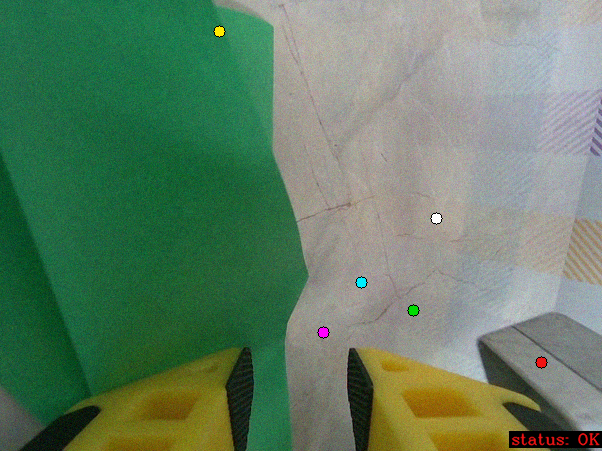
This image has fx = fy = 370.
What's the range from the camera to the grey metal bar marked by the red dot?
0.083 m.
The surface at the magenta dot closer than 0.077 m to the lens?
No.
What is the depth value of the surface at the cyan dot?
0.131 m.
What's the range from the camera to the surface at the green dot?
0.167 m.
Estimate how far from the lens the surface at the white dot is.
0.167 m.
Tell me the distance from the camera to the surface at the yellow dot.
0.074 m.
